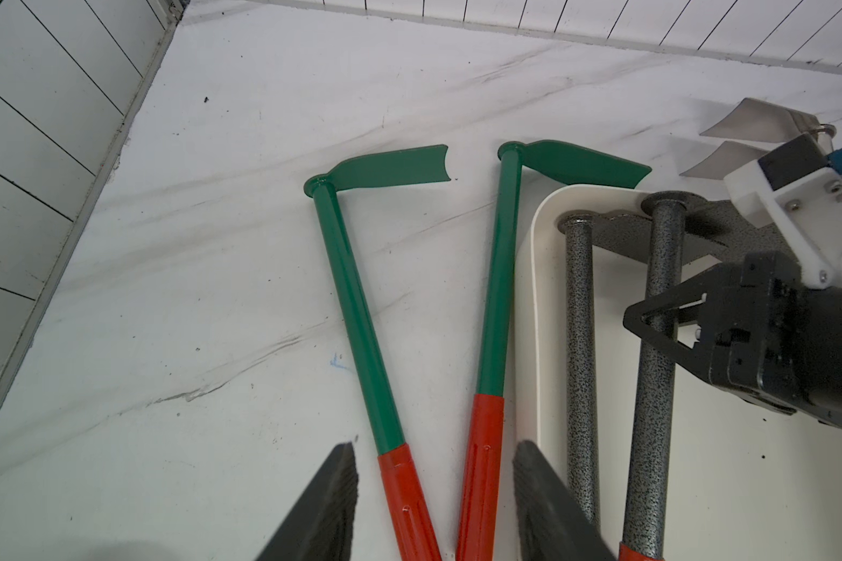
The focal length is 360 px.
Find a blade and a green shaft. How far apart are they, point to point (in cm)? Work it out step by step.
Blade: at (760, 121), depth ~ 41.1 cm
Green shaft: at (387, 431), depth ~ 26.7 cm
Gap in the image plane ~ 48.7 cm
Depth gap = 41.1 - 26.7 = 14.4 cm
Total distance = sqrt(gap in the image plane**2 + depth gap**2) = sqrt(48.7**2 + 14.4**2) = 50.8 cm
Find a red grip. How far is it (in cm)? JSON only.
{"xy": [477, 523], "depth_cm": 25.1}
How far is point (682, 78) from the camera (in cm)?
46.5
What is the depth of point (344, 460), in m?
0.084
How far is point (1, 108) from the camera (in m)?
0.299
